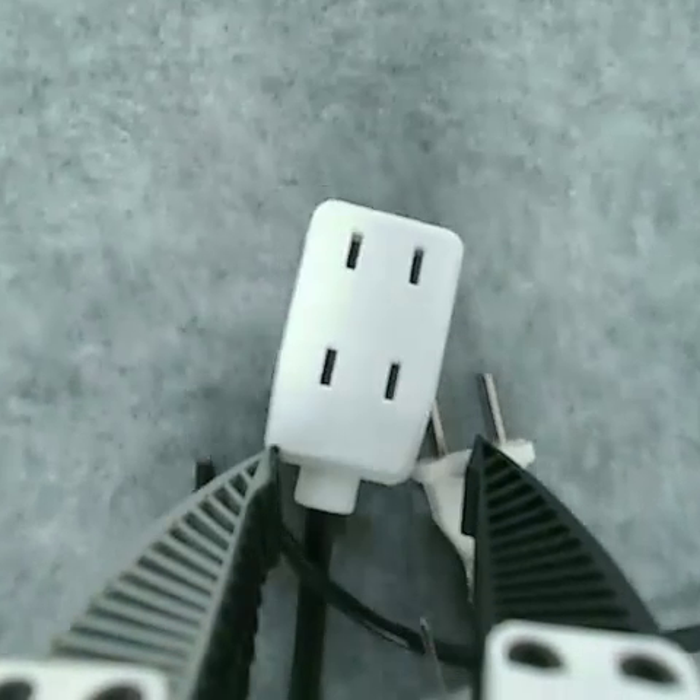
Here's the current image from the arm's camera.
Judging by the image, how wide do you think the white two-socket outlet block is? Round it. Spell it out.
three centimetres

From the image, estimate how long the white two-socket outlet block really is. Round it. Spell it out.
six centimetres

